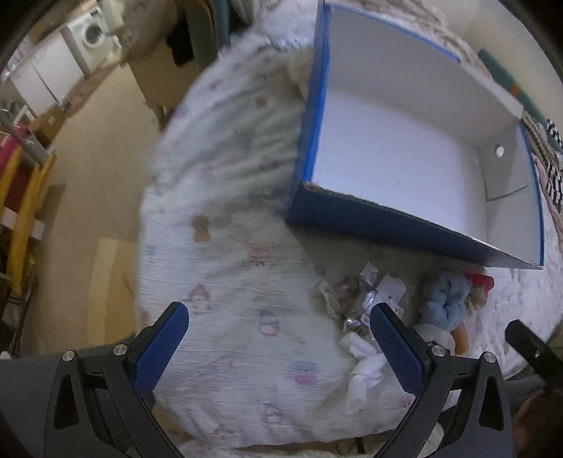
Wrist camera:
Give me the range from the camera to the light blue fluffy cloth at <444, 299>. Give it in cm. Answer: It's about 18.8 cm away.
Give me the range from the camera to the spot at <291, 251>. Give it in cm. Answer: It's about 21.4 cm away.
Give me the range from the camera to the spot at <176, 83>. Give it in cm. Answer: It's about 60.2 cm away.
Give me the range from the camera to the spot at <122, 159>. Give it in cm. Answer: It's about 78.4 cm away.
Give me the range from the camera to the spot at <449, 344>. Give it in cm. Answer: It's about 16.1 cm away.
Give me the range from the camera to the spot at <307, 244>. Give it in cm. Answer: It's about 21.7 cm away.
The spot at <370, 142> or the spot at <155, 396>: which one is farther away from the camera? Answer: The spot at <370, 142> lies farther out.
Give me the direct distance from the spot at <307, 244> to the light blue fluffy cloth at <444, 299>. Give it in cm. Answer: About 17.6 cm apart.
